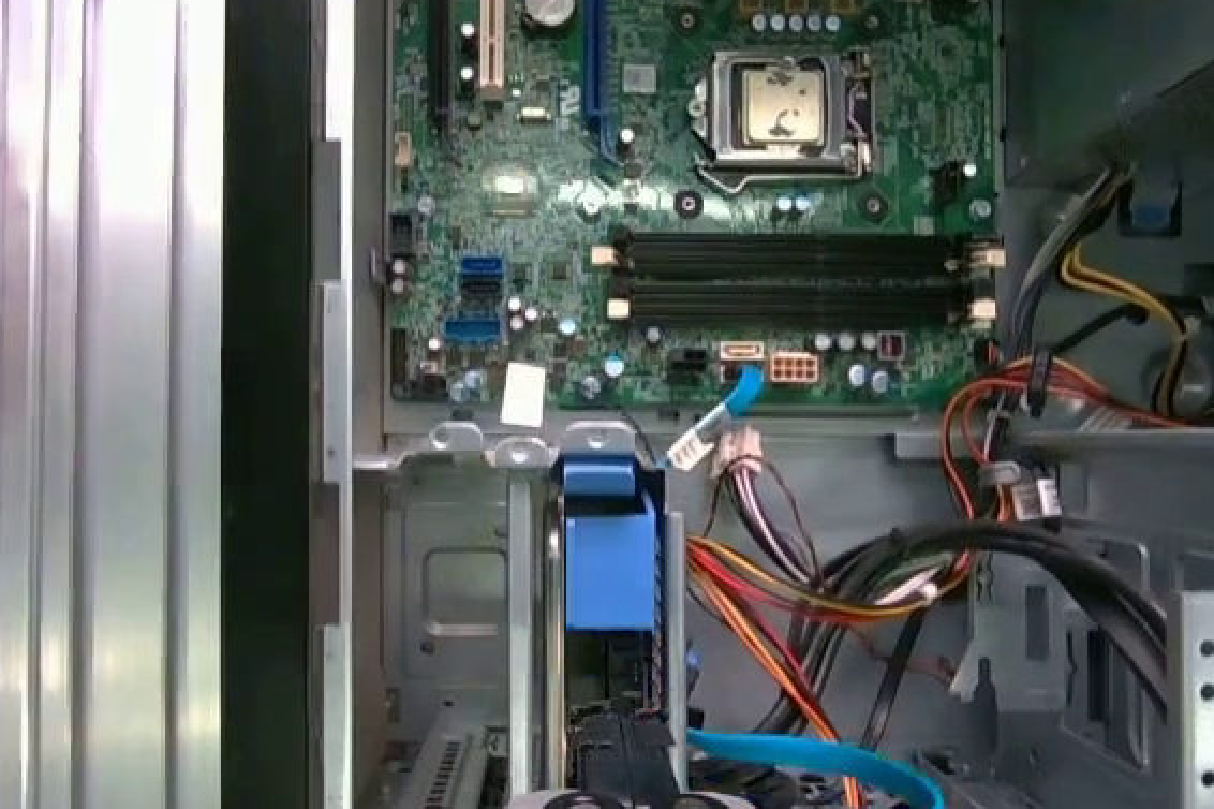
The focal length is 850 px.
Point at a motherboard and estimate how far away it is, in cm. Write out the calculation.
Position in the image: (691, 142)
Edges: (391, 154), (996, 154)
Span in the image = 996 − 391 = 605 px
Actual span ≈ 24.8 cm
Depth = focal length × actual span / span in the image = 850 × 24.8 / 605 = 34.8 cm
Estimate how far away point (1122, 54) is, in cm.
28.1
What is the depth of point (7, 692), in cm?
35.6
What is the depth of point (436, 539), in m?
0.357
